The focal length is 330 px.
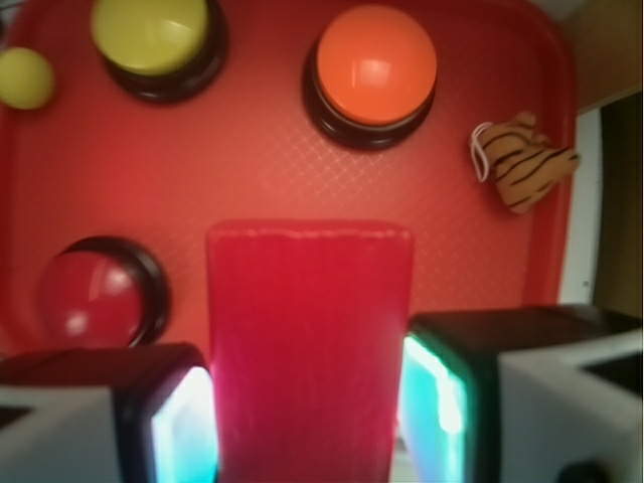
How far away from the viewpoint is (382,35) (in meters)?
0.18

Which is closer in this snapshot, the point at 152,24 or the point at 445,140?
the point at 152,24

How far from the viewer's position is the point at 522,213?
8.79 inches

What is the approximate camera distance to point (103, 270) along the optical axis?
193 millimetres

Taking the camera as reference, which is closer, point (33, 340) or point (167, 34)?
point (167, 34)

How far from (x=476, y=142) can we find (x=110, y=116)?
0.802 ft

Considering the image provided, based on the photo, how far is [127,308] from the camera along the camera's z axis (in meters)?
0.20

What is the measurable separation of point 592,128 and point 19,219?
16.54 inches

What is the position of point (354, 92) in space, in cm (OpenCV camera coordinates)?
(2.7, -8.7, 18.4)

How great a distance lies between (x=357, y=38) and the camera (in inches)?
7.08

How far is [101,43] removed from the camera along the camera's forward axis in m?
0.18

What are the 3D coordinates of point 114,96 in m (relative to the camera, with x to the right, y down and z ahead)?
(-0.131, -0.103, 0.218)

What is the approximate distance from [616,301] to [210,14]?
0.34 meters

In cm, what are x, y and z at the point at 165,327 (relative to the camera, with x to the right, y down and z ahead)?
(-9.7, 5.6, 22.5)

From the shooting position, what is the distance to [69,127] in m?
0.22

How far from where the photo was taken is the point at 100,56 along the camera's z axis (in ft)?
0.71

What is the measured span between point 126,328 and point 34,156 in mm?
142

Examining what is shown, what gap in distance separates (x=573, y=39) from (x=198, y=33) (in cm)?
25.2

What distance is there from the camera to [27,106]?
203 mm

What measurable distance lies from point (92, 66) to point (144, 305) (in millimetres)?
169
